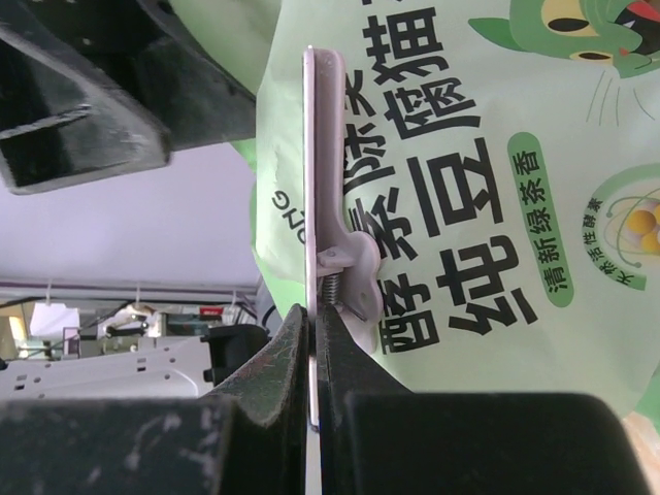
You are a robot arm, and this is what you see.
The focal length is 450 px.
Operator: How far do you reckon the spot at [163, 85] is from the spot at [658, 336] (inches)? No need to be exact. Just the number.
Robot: 9
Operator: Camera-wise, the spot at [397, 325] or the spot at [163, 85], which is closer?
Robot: spot at [397, 325]
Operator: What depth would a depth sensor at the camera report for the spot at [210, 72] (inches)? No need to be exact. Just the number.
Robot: 7
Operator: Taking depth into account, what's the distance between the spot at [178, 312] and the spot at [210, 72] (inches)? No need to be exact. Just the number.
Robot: 29
